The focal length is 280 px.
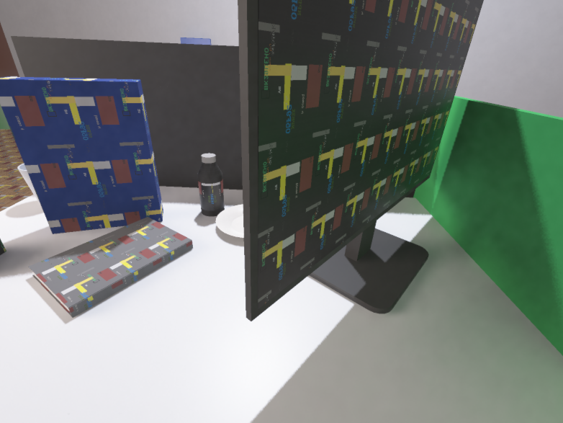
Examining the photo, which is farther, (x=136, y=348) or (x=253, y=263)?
(x=136, y=348)

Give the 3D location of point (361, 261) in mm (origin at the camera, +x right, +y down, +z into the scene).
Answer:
(145, 91, 507)

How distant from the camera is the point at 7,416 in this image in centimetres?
28.1

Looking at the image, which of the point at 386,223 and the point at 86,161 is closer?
the point at 86,161

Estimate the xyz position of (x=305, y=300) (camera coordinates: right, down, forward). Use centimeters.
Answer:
(3.8, 13.7, 43.2)

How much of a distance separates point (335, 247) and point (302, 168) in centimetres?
16.3

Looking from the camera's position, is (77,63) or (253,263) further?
(77,63)

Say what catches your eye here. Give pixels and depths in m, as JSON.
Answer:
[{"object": "bottle", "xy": [210, 186], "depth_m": 0.615}, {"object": "book", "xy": [108, 264], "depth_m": 0.460}, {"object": "box", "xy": [84, 149], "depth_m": 0.511}, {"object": "monitor", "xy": [341, 134], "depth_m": 0.293}]

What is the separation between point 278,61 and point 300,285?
35.0cm

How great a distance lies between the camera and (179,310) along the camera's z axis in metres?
0.405

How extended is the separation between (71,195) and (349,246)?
1.751ft

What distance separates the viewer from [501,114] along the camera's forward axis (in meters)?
0.488

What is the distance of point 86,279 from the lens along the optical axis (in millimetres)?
428

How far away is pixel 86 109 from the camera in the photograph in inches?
19.07

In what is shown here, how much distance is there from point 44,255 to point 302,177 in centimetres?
51.3

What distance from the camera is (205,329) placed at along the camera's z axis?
379 mm

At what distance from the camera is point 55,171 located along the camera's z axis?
0.512 meters

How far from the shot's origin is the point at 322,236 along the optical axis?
0.342 metres
